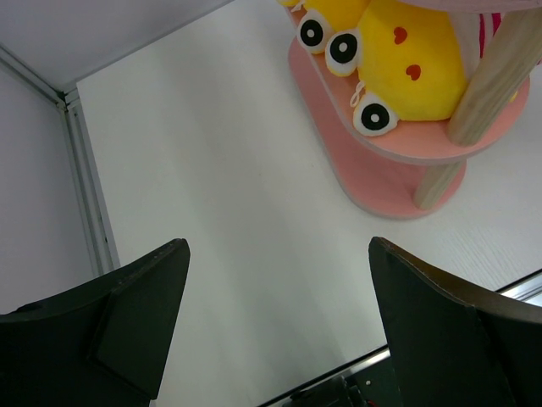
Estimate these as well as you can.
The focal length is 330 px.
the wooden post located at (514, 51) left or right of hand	Right.
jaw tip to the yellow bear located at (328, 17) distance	10.3 in.
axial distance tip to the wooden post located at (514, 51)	4.5 in.
